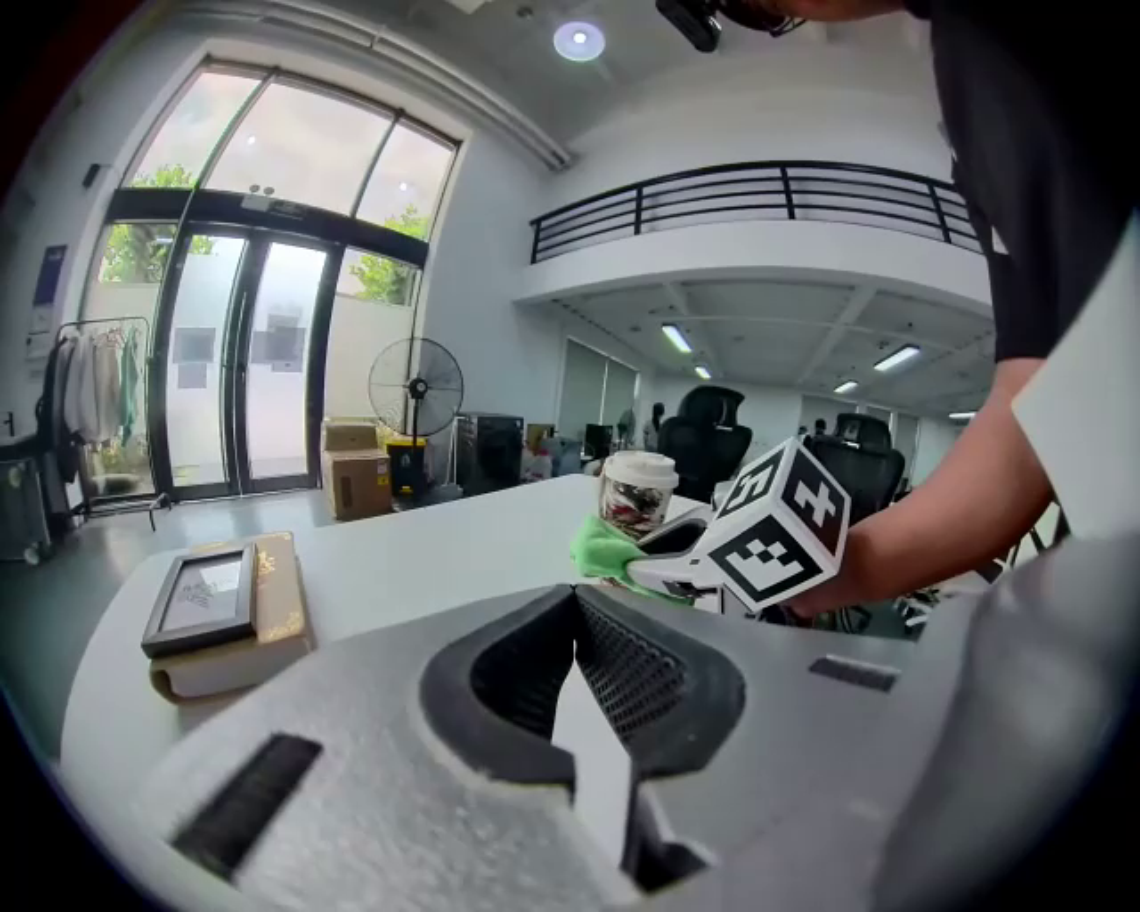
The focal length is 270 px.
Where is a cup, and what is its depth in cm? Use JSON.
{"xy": [636, 492], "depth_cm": 29.2}
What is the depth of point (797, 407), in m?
4.752
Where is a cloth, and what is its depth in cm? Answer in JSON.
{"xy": [606, 544], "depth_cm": 27.4}
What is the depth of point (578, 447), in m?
4.199
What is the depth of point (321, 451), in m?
1.887
